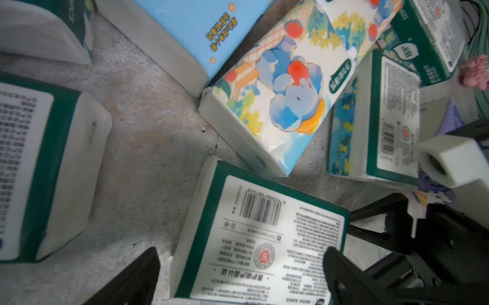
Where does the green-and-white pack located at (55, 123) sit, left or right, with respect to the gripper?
Left.
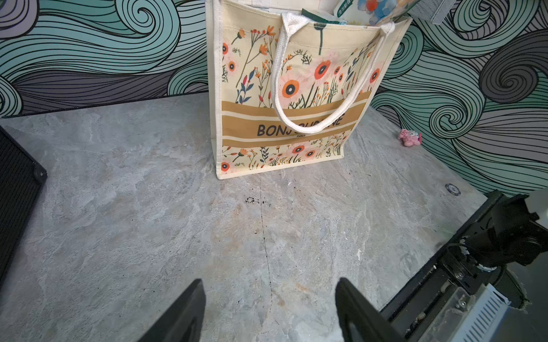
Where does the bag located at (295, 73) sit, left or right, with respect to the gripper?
Right.
